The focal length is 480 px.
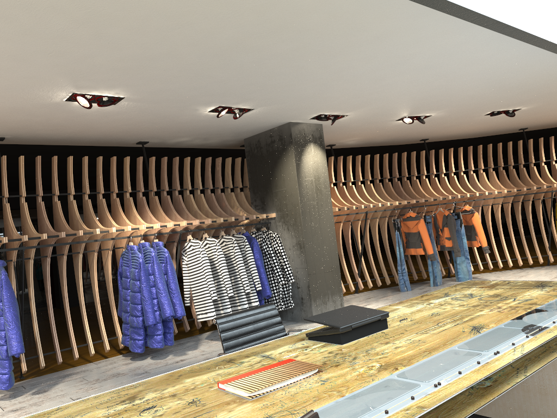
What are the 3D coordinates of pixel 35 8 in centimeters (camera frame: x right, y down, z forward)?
(-144, -113, 285)

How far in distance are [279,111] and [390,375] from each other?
15.3 ft

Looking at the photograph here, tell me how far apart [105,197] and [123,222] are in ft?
23.2

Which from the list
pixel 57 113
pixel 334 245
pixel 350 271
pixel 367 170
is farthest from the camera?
pixel 350 271

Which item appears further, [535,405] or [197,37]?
[197,37]

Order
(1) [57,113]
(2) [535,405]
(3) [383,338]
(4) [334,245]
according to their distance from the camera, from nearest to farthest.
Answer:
(3) [383,338] < (2) [535,405] < (1) [57,113] < (4) [334,245]

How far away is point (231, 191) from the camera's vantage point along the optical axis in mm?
15323

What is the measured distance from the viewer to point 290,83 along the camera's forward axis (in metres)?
4.89

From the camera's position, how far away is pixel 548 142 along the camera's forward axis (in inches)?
553

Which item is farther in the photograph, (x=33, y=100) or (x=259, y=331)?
(x=33, y=100)

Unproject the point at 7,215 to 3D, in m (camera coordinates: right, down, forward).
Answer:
(-3.06, 0.16, 5.45)

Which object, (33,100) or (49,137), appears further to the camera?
(49,137)

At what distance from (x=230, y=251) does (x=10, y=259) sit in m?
2.58

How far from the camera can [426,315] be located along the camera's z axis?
2.68 m

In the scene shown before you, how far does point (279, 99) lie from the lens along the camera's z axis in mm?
5463

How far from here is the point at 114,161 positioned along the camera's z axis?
632cm

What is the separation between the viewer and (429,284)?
28.7 feet

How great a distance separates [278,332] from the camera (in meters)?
3.00

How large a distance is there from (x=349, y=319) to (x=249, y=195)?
5479mm

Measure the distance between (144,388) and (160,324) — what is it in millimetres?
3709

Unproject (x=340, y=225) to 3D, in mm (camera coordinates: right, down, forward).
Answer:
(1116, 436, 8644)

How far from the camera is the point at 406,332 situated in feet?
7.72

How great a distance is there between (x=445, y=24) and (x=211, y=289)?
12.5ft
